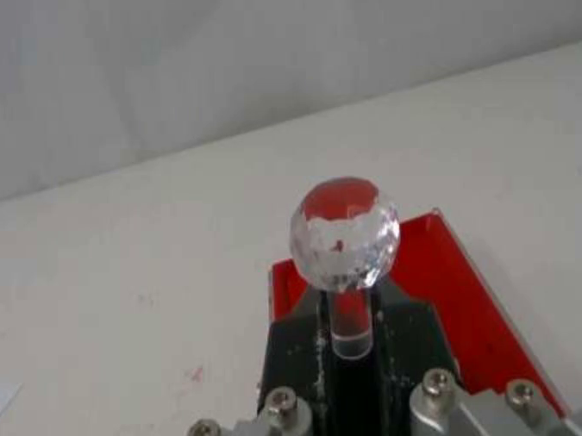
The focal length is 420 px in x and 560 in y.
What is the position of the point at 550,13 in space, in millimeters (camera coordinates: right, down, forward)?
(221, -131, 340)

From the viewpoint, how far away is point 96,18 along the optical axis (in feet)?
1.18

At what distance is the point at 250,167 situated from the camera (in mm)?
343

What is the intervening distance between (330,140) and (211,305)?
6.04 inches

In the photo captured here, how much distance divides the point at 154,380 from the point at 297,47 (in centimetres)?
23.5

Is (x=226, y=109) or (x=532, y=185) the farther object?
(x=226, y=109)

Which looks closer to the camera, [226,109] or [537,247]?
[537,247]

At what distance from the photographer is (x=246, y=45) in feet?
1.18

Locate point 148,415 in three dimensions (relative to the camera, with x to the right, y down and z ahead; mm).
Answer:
(-65, 69, 196)

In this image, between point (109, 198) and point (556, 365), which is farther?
point (109, 198)

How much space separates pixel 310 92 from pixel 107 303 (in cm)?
20.9

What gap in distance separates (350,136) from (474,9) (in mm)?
132

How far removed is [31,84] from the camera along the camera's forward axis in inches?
15.05

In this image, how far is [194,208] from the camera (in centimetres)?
32.2

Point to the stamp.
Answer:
(347, 272)

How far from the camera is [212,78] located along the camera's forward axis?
373 millimetres

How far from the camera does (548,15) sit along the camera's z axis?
0.34 metres

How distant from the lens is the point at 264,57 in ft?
1.19
